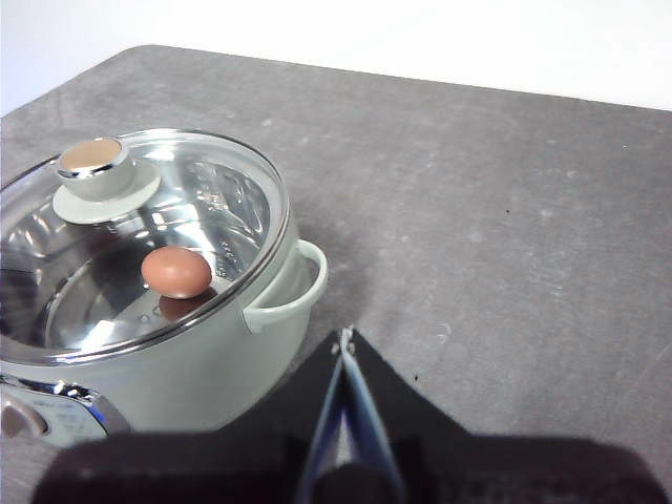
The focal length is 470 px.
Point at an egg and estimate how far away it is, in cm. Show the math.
Pixel: (175, 272)
Edge pixels: (144, 260), (208, 285)
Span in pixels = √((208 - 144)² + (285 - 260)²) = 69 px
Physical span ≈ 5.1 cm
Distance = focal length × physical span / span in pixels = 470 × 5.1 / 69 = 34.7 cm
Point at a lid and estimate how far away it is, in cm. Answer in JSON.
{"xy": [85, 215], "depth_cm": 30.8}
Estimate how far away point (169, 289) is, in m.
0.36
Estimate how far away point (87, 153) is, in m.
0.31
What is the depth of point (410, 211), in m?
0.54
